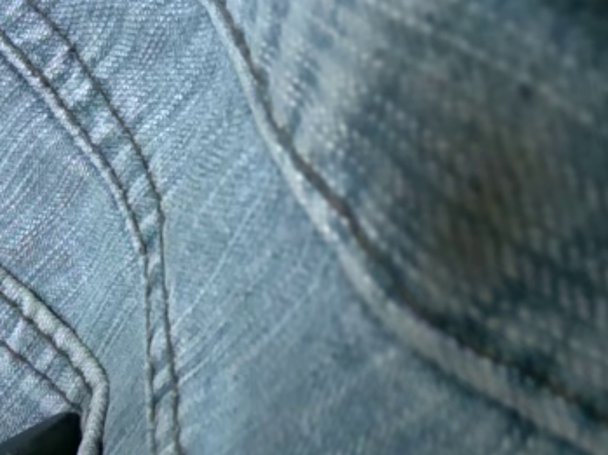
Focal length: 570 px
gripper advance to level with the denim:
67mm
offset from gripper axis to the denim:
Left: 6mm, up: 27mm
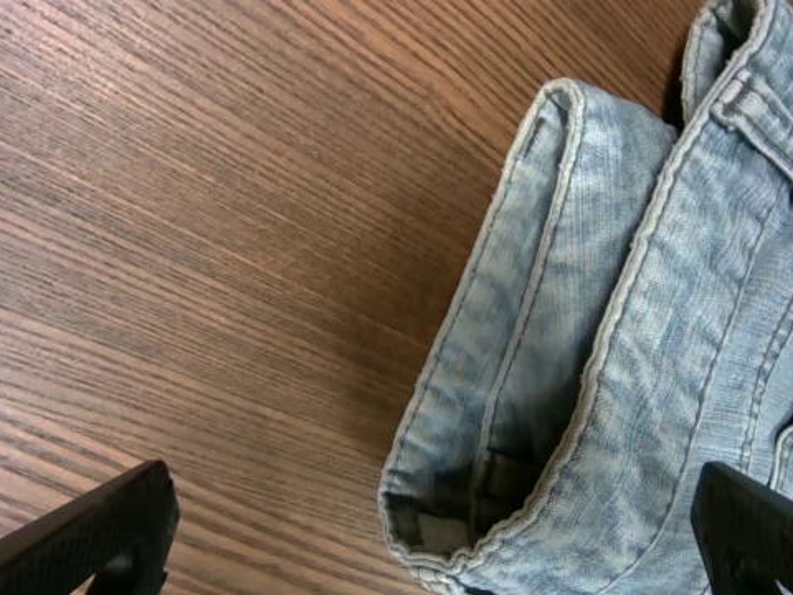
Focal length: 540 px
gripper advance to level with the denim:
53mm
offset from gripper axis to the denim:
Right: 71mm, up: 6mm
